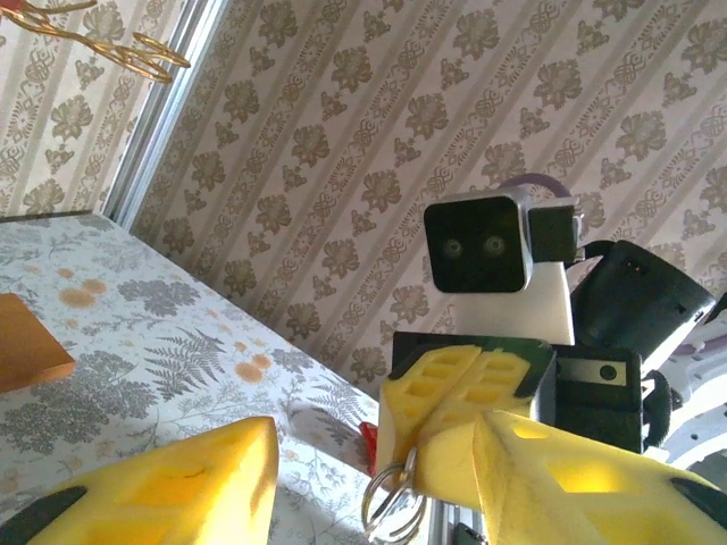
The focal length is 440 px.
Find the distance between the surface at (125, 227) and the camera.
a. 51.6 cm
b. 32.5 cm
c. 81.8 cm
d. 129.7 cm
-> c
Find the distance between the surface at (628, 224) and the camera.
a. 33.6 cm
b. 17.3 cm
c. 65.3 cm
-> c
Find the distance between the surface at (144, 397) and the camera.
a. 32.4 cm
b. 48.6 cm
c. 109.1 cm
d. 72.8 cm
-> b
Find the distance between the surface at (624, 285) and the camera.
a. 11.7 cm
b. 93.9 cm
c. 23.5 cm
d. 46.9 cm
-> c
